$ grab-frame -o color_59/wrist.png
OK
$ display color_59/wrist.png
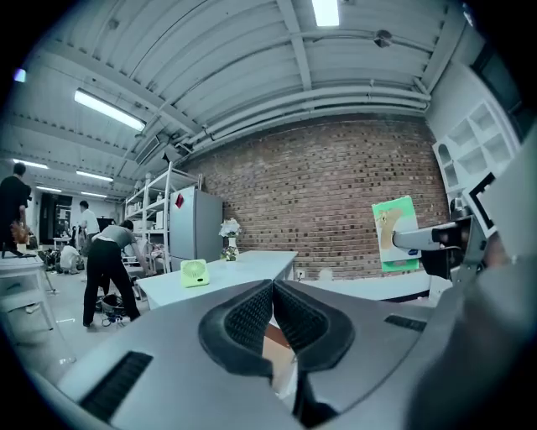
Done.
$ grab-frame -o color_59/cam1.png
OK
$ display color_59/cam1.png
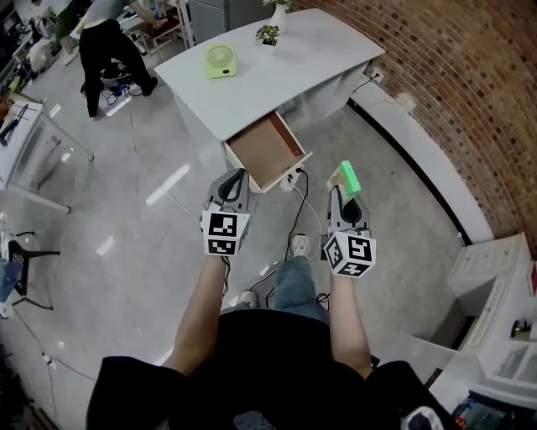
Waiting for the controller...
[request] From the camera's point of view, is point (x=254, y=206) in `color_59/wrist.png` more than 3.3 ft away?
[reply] Yes.
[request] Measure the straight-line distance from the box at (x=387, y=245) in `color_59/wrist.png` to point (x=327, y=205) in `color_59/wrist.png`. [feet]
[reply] About 4.4 ft.
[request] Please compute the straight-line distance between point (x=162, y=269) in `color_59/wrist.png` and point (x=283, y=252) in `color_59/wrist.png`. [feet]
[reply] About 5.9 ft.
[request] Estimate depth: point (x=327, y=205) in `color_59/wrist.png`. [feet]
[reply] About 4.6 ft.
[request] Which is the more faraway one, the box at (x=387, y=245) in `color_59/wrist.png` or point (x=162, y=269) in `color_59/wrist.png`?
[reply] Point (x=162, y=269) in `color_59/wrist.png`.
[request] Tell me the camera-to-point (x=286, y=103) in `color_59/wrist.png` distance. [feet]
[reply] About 4.5 ft.
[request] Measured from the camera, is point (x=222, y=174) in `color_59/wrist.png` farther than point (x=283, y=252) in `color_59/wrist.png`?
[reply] Yes.
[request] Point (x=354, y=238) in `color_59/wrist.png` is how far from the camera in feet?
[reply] About 4.2 ft.
